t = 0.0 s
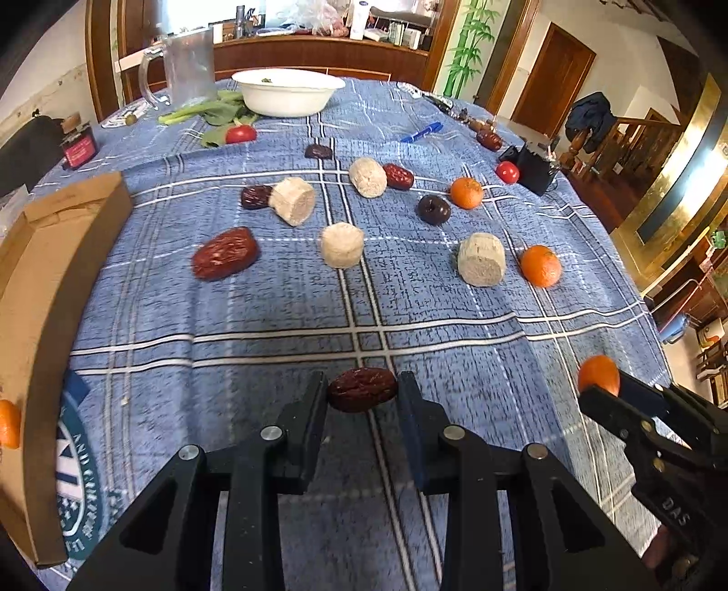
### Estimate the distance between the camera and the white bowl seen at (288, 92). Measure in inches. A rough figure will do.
It's roughly 10 inches from the lens.

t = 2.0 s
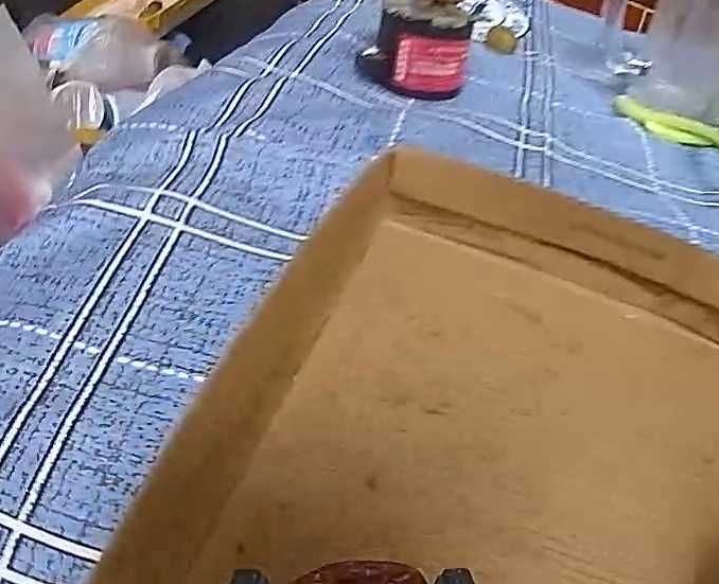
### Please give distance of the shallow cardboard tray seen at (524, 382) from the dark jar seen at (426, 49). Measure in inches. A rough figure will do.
9 inches

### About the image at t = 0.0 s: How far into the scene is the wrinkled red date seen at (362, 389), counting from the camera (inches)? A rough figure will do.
5 inches or so.

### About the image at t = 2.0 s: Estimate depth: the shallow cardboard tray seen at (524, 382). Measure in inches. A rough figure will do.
It's roughly 9 inches from the lens.

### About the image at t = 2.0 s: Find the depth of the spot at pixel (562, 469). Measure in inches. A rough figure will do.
Depth: 8 inches.

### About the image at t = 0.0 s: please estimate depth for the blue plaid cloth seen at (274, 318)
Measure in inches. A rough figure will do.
About 6 inches from the camera.

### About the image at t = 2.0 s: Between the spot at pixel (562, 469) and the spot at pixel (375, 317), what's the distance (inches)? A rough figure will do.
That's roughly 3 inches.

